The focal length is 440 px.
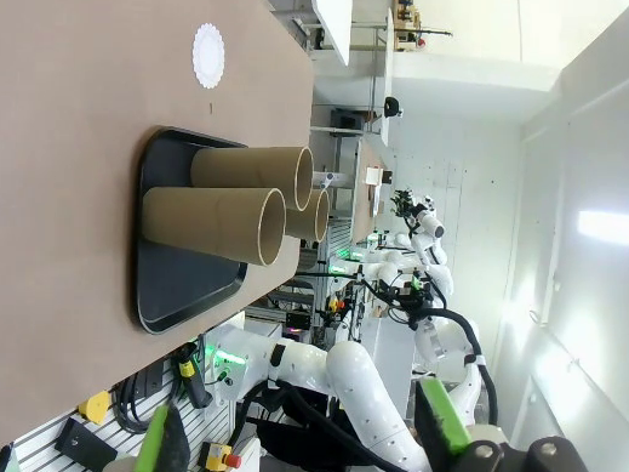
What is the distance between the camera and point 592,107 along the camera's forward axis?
2993mm

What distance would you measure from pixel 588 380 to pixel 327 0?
2.788 m

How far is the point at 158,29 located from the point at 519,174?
479.6 cm

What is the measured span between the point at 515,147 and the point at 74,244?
4948 mm

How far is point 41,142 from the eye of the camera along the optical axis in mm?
325

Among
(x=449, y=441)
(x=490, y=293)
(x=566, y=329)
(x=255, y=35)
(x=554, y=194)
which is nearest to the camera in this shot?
(x=449, y=441)

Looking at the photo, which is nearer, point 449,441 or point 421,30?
point 449,441

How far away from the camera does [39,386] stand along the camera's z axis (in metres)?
0.345

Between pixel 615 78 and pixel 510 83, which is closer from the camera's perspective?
pixel 615 78

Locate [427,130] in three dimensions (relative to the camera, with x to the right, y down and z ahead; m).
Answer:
(1.255, -1.166, 4.686)

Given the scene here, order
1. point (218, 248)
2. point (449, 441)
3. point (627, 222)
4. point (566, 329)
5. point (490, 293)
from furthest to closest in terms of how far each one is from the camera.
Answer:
point (490, 293) > point (566, 329) > point (627, 222) > point (218, 248) > point (449, 441)

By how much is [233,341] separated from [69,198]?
0.739 metres

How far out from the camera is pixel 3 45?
25.6 centimetres

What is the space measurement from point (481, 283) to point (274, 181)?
15.135 feet

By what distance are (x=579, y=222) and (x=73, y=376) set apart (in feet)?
11.833

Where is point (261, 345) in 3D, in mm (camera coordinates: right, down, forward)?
(-130, 268, 1051)

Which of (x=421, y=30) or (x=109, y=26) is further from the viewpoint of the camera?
(x=421, y=30)

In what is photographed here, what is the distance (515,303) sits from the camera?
14.132ft

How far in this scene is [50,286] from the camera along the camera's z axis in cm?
35.7

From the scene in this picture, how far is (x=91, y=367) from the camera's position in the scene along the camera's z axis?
16.89 inches

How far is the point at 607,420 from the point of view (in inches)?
83.19

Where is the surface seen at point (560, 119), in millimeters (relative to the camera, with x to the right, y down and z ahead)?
(2355, -1104, 3658)

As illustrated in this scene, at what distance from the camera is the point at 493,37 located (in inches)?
149.26
